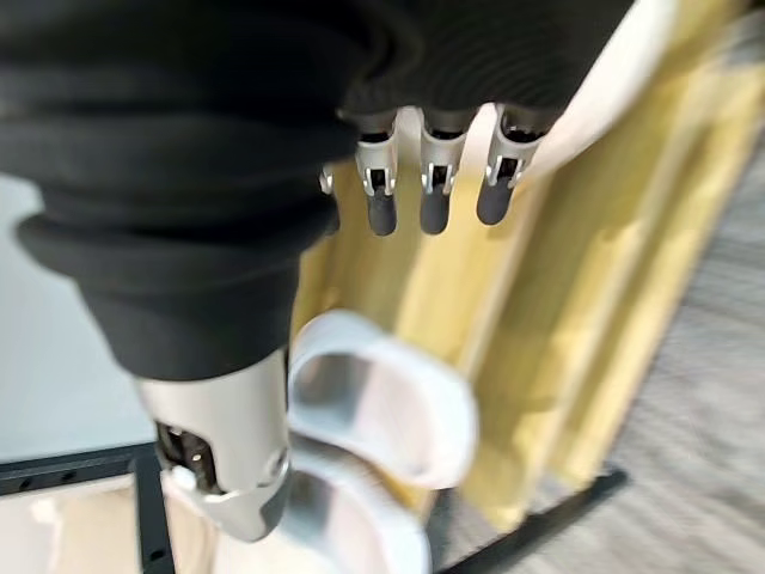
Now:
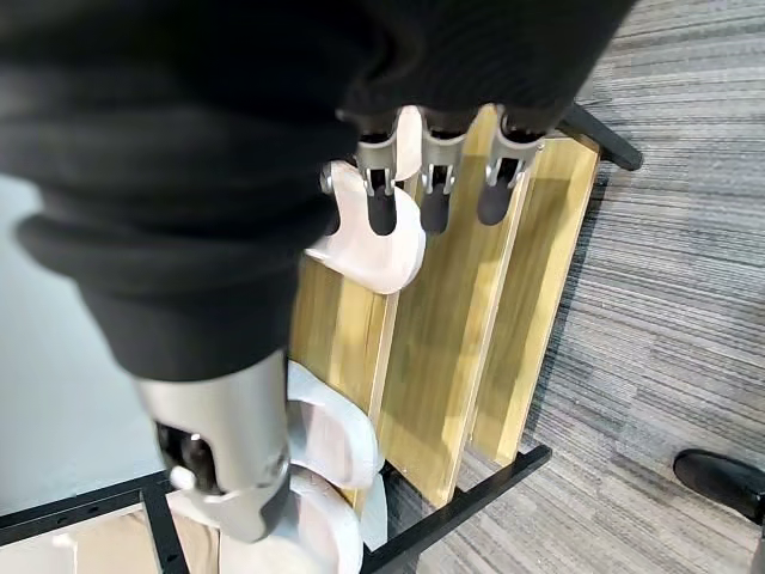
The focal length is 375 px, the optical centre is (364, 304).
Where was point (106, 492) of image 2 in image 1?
[89, 457]
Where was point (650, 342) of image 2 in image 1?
out of view
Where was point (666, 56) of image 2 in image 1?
out of view
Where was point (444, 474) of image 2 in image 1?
[512, 486]
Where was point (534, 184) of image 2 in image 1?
[654, 139]
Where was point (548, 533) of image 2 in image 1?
out of view
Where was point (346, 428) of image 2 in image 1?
[426, 396]
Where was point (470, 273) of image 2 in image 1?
[584, 224]
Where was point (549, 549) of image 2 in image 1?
out of view
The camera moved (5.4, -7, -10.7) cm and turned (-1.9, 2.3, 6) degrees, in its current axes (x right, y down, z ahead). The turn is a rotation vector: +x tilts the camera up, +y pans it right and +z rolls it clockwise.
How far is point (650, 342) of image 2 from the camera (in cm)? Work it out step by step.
Match in image 1: out of view, so can't triangulate
Estimated depth ≈ 57.0 cm
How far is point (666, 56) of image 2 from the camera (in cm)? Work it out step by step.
Match in image 1: out of view, so can't triangulate
Estimated depth ≈ 53.4 cm
